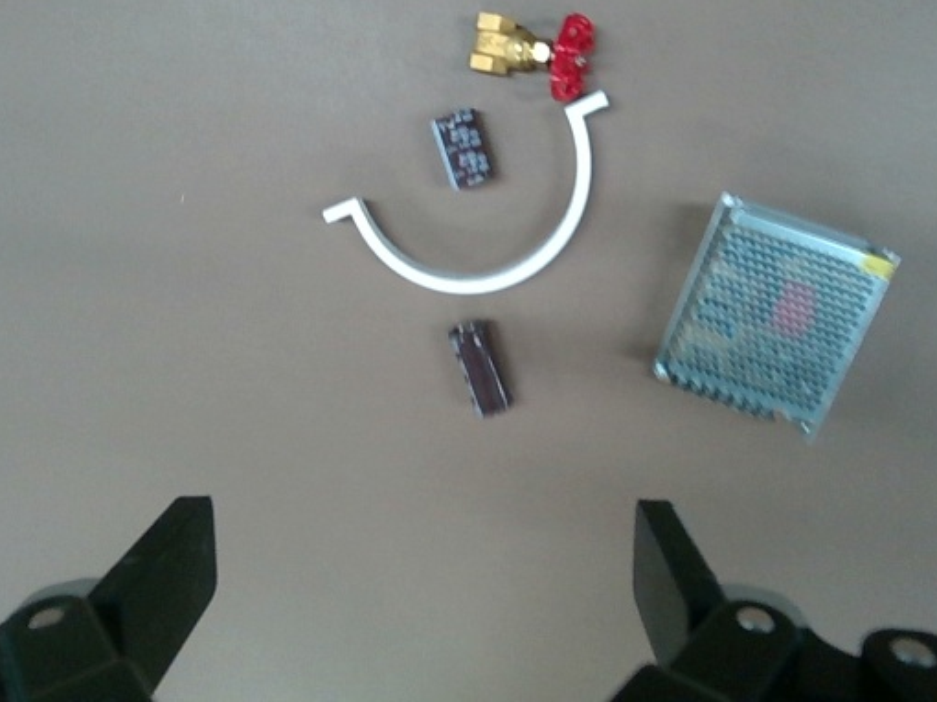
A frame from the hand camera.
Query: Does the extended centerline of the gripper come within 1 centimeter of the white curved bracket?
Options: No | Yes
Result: No
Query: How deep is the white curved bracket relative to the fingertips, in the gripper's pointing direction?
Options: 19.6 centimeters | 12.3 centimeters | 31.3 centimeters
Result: 31.3 centimeters
